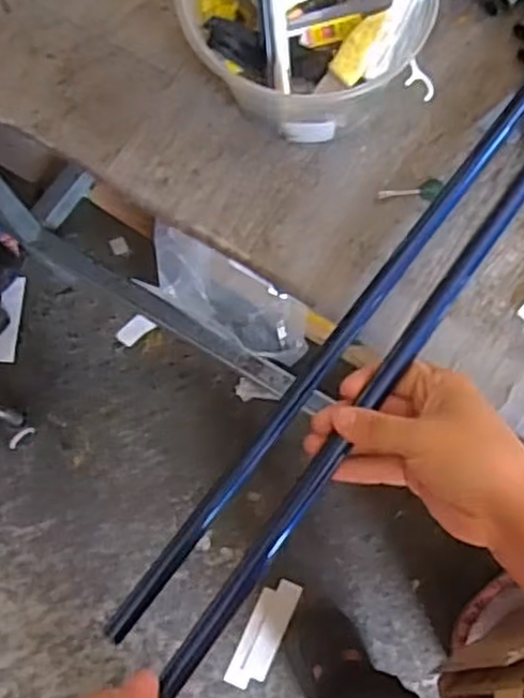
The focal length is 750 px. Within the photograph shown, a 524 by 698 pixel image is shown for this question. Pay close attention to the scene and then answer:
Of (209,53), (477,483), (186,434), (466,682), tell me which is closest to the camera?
(477,483)

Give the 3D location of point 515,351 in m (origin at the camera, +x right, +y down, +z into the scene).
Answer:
(0.176, 0.001, 0.507)

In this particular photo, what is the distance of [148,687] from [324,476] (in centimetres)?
14.5

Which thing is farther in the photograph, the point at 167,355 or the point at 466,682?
the point at 167,355

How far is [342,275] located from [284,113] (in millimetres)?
121

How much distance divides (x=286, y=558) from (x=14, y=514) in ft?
1.554

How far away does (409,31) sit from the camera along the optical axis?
0.497 m

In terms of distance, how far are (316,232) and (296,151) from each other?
68mm

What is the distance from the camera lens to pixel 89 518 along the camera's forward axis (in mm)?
1293

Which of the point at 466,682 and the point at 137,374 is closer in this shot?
the point at 466,682

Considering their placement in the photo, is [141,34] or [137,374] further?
[137,374]

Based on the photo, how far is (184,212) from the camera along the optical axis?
1.823 ft

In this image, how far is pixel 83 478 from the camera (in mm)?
1323

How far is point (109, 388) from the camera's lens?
4.466 feet

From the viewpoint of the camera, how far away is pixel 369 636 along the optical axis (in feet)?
3.969

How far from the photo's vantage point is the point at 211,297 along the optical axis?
1212 mm

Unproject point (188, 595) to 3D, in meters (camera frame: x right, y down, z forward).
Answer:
(-0.122, 0.410, 1.248)

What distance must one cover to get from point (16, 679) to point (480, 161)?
1.119m

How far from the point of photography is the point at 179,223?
1.824 ft

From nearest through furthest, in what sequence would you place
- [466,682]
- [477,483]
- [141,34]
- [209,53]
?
1. [477,483]
2. [209,53]
3. [141,34]
4. [466,682]

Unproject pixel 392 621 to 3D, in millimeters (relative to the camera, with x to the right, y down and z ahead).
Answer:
(216, 451, 1215)

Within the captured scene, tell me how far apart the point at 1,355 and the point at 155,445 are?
1.058ft

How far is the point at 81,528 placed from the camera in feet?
4.240
